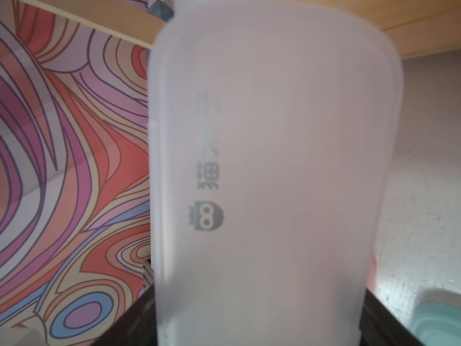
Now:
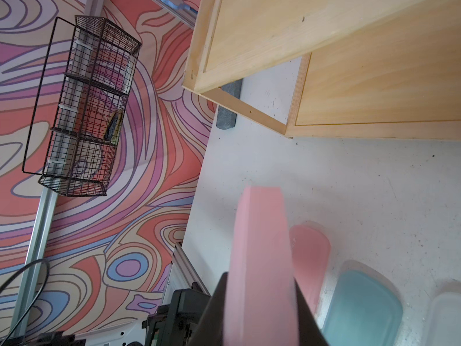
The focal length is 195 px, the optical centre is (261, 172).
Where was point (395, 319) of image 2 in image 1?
out of view
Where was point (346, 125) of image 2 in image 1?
[386, 27]
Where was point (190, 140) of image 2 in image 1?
[123, 127]
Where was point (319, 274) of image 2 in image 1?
hidden
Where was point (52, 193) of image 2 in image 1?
out of view
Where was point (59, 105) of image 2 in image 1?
out of view
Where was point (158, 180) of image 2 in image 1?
[91, 194]
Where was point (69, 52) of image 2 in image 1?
out of view
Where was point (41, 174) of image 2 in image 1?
out of view
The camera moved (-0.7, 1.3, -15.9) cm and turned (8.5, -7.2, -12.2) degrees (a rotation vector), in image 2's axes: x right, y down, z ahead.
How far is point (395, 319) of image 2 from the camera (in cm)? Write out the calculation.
Match in image 1: out of view, so can't triangulate
Depth ≈ 23.0 cm
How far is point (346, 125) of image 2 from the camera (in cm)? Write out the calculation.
Match in image 1: (386, 27)
Lens distortion: small, but non-square pixels can throw off triangulation
Depth ≈ 29.4 cm
